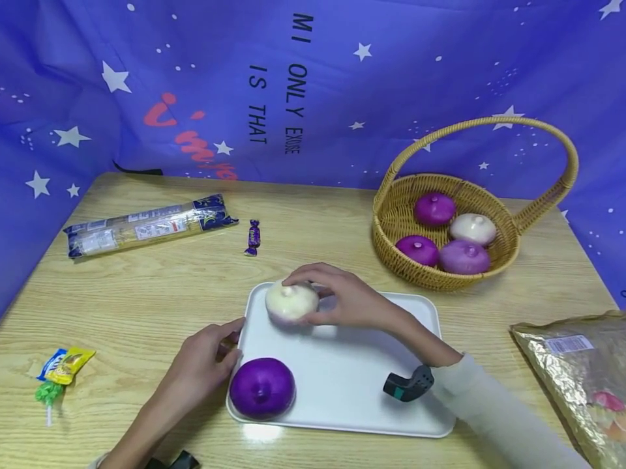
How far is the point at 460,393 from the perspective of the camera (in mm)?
357

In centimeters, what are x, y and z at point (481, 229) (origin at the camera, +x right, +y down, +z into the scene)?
(30.3, -1.0, 57.6)

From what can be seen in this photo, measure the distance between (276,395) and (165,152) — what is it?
18.66 inches

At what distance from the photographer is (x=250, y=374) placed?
0.40 m

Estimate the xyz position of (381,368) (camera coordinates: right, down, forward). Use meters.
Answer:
(0.100, 0.219, 0.470)

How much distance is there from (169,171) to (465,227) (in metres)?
0.60

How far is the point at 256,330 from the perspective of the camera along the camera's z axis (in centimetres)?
48.8

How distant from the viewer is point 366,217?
65.8cm

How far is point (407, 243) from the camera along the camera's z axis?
1.783 ft

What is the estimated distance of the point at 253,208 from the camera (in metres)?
0.65

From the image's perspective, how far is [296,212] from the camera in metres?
0.66

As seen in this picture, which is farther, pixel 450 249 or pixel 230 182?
pixel 230 182

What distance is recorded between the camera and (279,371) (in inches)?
15.94

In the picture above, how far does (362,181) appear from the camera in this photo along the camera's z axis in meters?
0.68

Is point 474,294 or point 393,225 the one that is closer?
point 474,294

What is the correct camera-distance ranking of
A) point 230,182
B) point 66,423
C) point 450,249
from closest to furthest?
1. point 66,423
2. point 450,249
3. point 230,182

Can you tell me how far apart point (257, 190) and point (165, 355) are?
0.38 m

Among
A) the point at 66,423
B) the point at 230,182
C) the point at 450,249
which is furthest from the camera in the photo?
the point at 230,182

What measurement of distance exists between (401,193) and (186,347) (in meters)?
0.49

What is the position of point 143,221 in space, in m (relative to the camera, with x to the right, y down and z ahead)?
(-0.300, -0.025, 0.569)

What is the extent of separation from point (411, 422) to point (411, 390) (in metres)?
0.09

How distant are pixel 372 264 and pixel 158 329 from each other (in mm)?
371

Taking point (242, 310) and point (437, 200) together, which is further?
point (437, 200)
